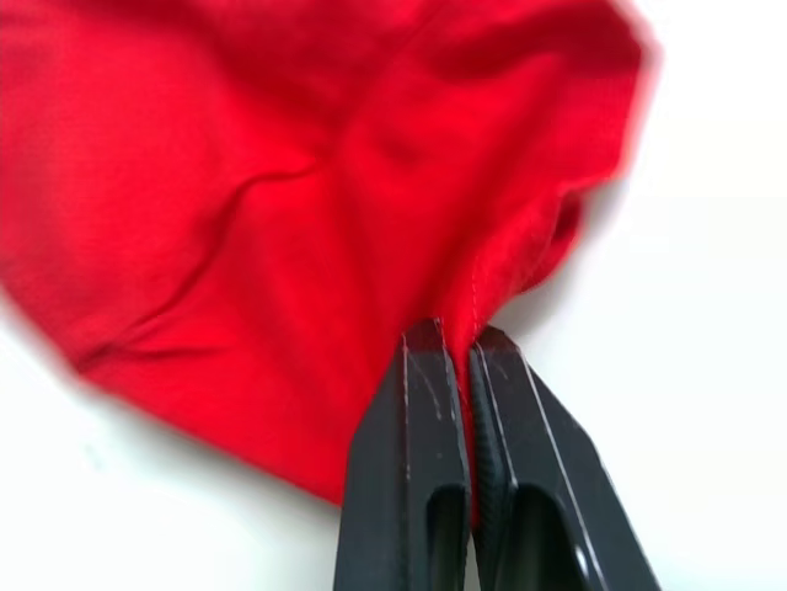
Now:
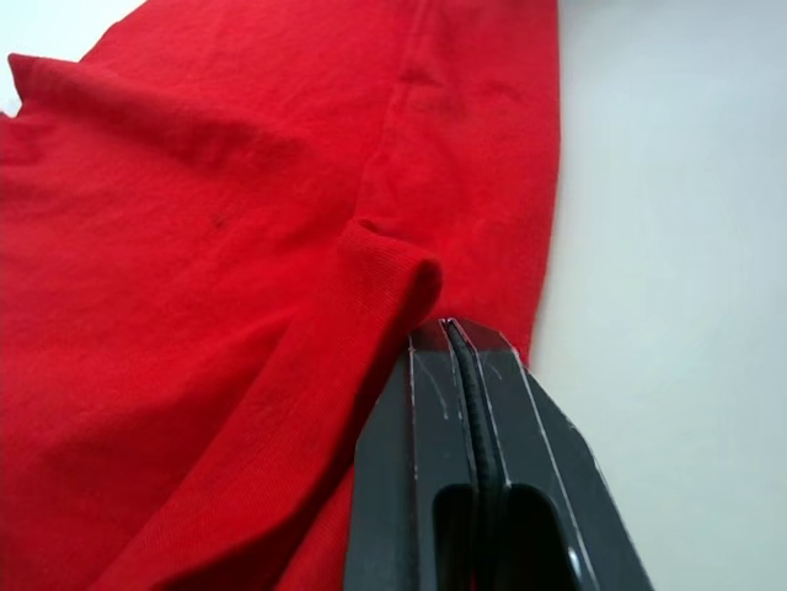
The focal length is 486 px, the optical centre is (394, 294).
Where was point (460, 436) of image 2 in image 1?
on the gripper
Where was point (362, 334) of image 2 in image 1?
moved
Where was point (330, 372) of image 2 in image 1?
moved
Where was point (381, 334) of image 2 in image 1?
moved
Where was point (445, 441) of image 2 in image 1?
on the gripper
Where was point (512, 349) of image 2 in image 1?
on the gripper
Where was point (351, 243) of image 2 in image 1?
moved
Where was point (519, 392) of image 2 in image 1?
on the gripper
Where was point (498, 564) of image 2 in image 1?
on the gripper
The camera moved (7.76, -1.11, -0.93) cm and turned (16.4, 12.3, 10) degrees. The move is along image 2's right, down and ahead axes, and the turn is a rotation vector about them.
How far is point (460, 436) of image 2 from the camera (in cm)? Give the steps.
Match in image 1: it moves with the camera, so can't triangulate
Depth by eye ≈ 6.2 cm
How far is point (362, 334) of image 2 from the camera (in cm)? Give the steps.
Match in image 1: it moved, so can't triangulate
Depth by eye ≈ 8.5 cm
